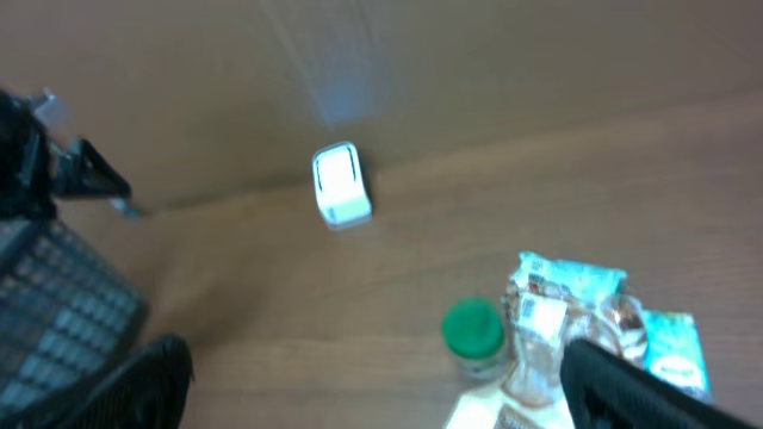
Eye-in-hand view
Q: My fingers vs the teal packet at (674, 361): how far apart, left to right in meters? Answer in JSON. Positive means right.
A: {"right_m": 0.285}
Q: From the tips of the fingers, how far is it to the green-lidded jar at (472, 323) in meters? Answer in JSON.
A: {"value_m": 0.342}
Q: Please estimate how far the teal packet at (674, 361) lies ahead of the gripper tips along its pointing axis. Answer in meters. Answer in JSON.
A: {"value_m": 0.207}
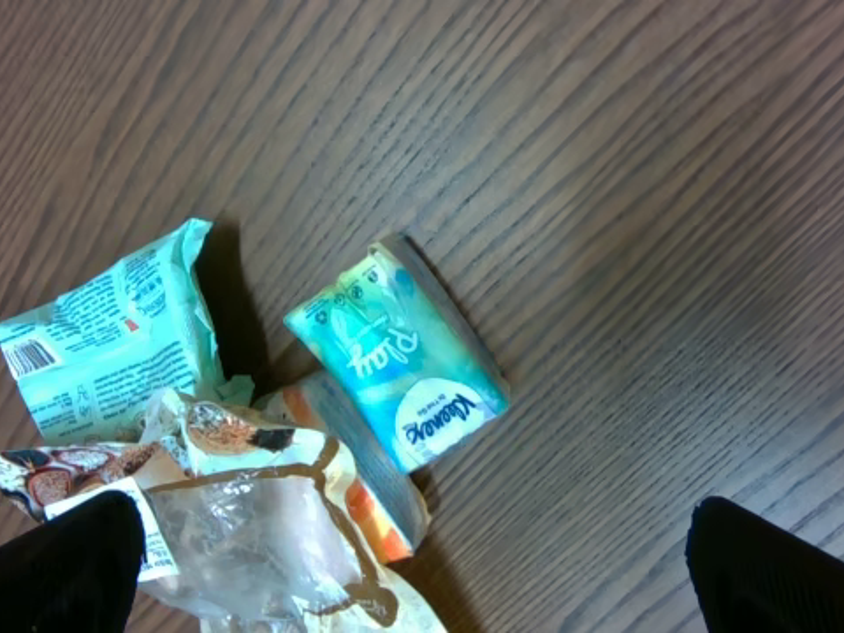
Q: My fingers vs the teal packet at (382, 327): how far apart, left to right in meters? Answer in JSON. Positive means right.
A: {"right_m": -0.013}
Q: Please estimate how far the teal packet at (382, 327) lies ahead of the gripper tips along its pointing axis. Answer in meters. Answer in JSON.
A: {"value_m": 0.105}
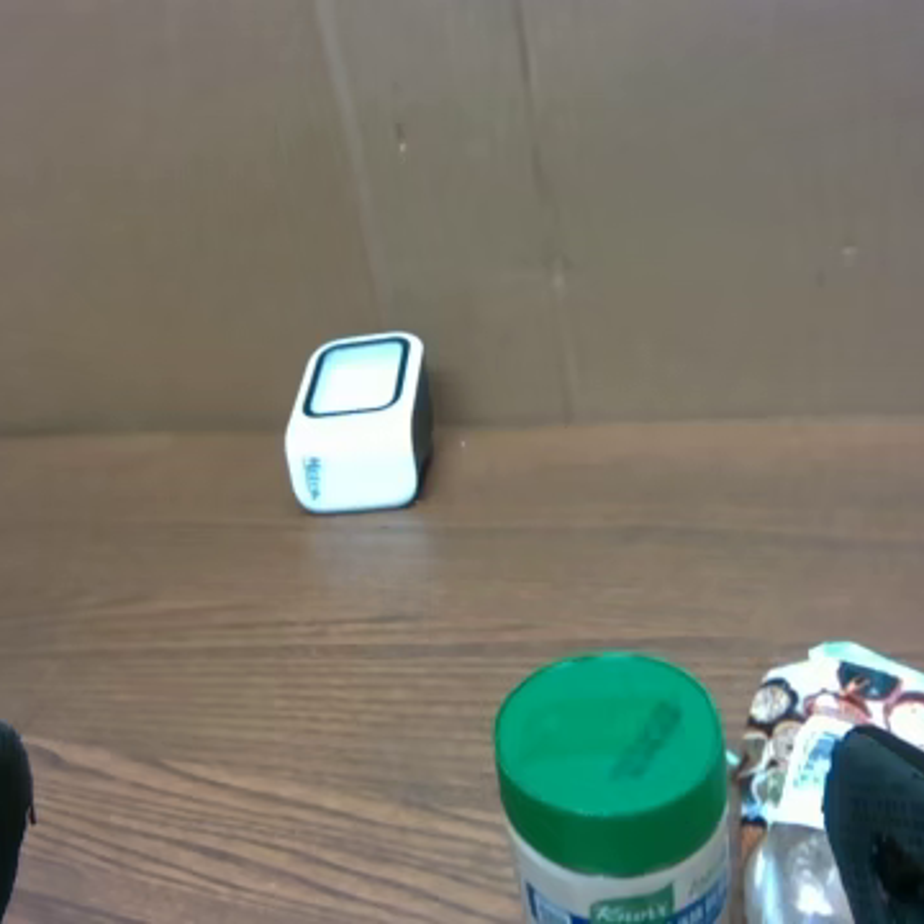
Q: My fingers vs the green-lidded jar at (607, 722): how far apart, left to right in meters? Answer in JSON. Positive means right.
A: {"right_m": 0.050}
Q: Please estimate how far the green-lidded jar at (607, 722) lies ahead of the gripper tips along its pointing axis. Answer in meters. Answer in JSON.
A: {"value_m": 0.114}
